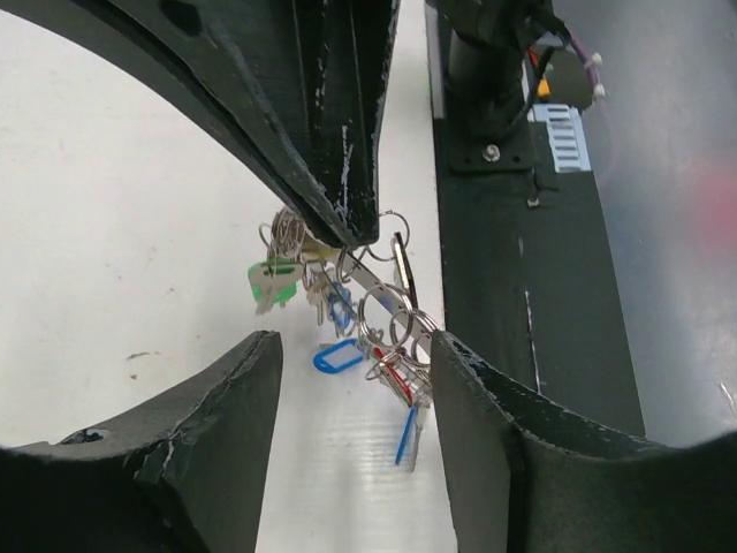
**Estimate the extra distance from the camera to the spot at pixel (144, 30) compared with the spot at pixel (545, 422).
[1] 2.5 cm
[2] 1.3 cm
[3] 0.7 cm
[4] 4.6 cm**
[1] 2.5 cm

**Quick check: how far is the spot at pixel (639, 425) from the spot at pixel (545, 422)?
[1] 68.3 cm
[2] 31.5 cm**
[2] 31.5 cm

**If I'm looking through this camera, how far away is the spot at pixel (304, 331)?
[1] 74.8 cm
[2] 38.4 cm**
[2] 38.4 cm

